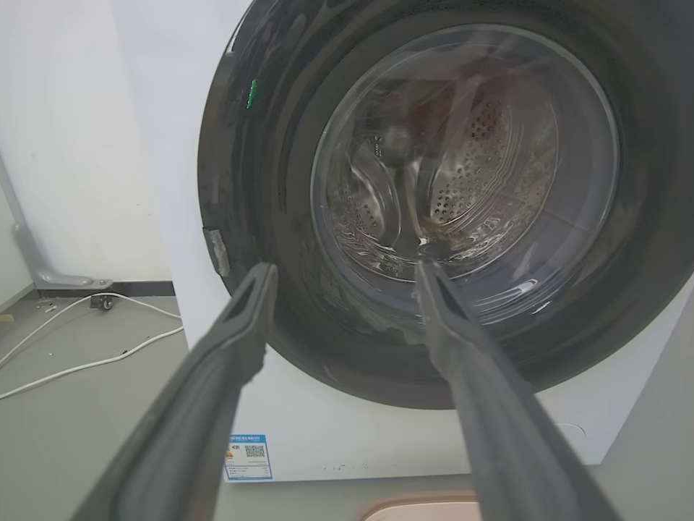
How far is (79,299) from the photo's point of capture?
1078 millimetres

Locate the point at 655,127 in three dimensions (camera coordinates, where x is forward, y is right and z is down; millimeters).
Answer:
(296, 270, -116)

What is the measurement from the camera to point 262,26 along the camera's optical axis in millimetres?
253

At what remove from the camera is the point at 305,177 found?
13.20 inches

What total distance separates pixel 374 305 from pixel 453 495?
9.79 inches

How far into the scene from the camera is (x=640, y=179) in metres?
0.323

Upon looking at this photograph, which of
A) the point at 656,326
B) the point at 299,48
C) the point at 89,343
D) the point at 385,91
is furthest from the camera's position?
the point at 89,343

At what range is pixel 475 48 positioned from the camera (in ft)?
0.969

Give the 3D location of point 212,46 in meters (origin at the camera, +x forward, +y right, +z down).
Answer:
(0.283, -0.109, -0.174)

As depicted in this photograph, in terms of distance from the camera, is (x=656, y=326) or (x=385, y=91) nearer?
(x=385, y=91)

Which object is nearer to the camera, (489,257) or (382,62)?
(382,62)

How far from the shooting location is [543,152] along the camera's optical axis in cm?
37.1

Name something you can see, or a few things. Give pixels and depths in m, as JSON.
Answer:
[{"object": "door", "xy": [674, 181], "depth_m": 0.313}]

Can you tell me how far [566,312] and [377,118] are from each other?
0.294m

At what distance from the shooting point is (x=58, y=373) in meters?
0.819

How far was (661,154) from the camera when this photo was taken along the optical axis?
30.5 centimetres

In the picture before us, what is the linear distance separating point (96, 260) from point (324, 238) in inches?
38.23

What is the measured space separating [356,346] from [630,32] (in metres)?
0.375
